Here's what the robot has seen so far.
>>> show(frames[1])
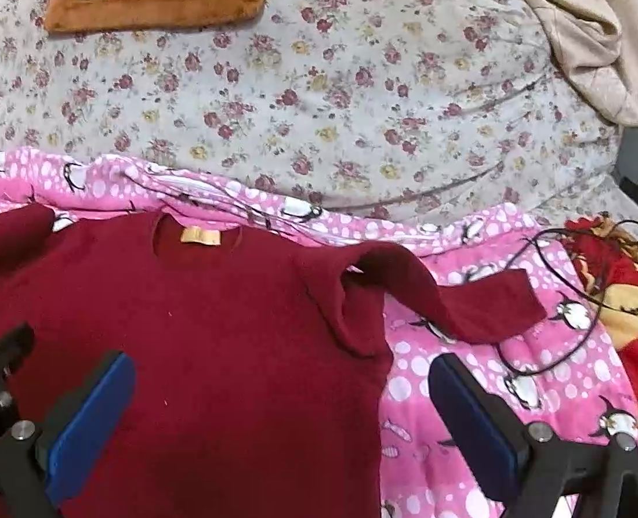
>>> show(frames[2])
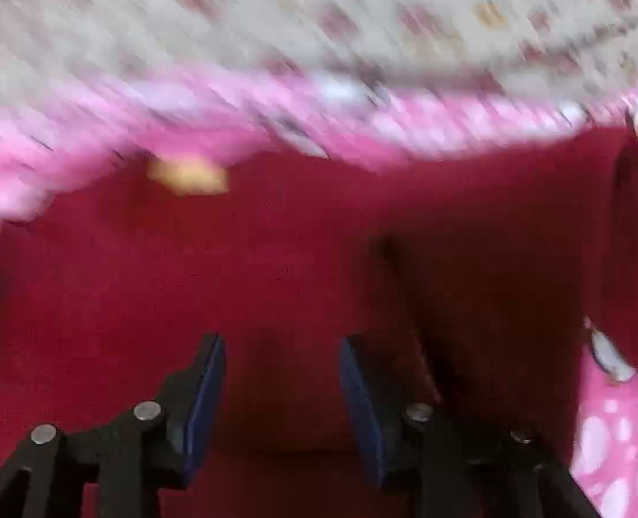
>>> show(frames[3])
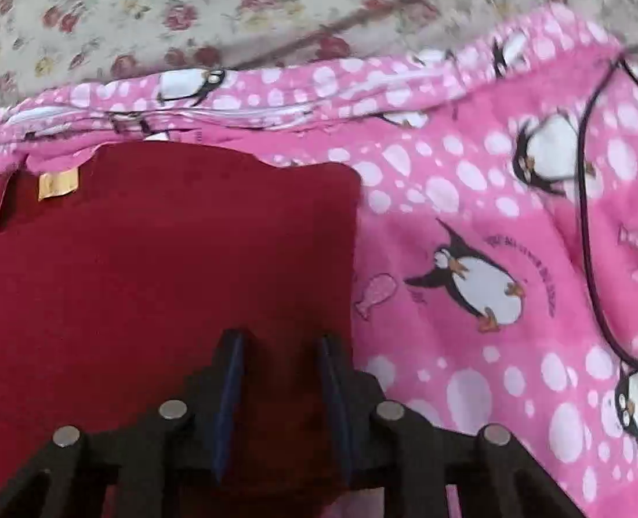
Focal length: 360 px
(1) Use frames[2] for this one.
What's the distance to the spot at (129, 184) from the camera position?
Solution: 24.2 cm
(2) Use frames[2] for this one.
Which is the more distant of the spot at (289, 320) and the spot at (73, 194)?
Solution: The spot at (73, 194)
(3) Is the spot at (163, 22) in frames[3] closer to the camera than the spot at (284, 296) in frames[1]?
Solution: Yep
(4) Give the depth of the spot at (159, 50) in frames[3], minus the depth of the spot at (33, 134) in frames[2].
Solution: -6.9 cm
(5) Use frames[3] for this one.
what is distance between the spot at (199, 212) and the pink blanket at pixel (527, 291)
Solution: 15.2 cm
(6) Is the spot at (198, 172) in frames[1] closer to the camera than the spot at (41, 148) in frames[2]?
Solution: Nope
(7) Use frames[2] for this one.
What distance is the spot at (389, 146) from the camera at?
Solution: 24.2 cm
